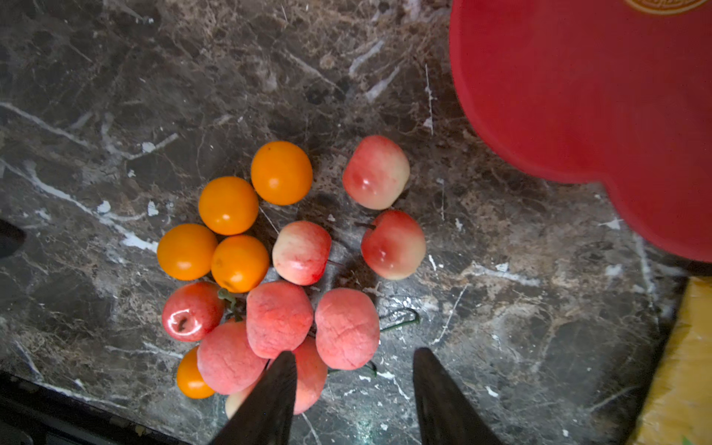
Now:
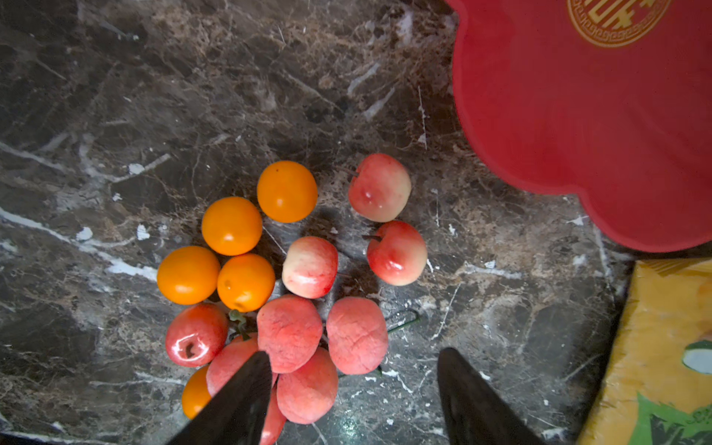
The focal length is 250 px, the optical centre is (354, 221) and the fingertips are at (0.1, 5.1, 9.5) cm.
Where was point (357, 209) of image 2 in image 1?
[351, 194]
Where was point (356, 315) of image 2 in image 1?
[343, 307]
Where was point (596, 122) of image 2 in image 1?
[639, 105]
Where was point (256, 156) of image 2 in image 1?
[256, 138]
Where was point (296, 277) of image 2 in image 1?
[283, 261]
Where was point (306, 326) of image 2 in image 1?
[292, 313]
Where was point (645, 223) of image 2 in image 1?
[697, 227]
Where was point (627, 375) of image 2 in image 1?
[670, 414]
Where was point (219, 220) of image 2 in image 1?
[215, 199]
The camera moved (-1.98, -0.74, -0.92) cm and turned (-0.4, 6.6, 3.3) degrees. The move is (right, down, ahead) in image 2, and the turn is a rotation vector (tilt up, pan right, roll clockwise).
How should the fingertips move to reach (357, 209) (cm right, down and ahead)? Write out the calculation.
In image 1: (351, 194)
Lens distortion: small
Without the rotation = (351, 194) rotated by (0.4, -6.6, -3.3) degrees = (320, 193)
Parallax in x = 320 − 357 = -37 px
Pixels from centre = 320 − 354 = -34 px
Depth = (focal length × move right − pixels from centre × move ahead) / parallax = (250 × (-1.98) − (-34) × (-0.92)) / (-37) = (-495 − 31.28) / (-37) = -526.28 / (-37) = 14.2 cm
Right of the camera = (x − centre x) × depth / focal length = (357 − 354) × 14.2 / 250 = 0.2 cm
Down from the camera = (y − centre y) × depth / focal length = (209 − 221) × 14.2 / 250 = -0.7 cm
From the fingertips = (right, down, depth) − fingertips = (0.2, -0.7, 14.2) − (0.1, 5.1, 9.5) = (0.1, -5.8, 4.7) cm
Between the fingers? no
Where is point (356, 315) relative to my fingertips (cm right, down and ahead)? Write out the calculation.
In image 1: (343, 307)
Lens distortion: small
Without the rotation = (343, 307) rotated by (0.4, -6.6, -3.3) degrees = (319, 307)
Parallax in x = 319 − 356 = -37 px
Pixels from centre = 319 − 354 = -35 px
Depth = (focal length × move right − pixels from centre × move ahead) / parallax = (250 × (-1.98) − (-35) × (-0.92)) / (-37) = (-495 − 32.2) / (-37) = -527.2 / (-37) = 14.2 cm
Right of the camera ≈ 0.1 cm
Down from the camera ≈ 5.0 cm
From the fingertips = (right, down, depth) − fingertips = (0.1, 5.0, 14.2) − (0.1, 5.1, 9.5) = (0.0, -0.1, 4.7) cm
Between the fingers? no
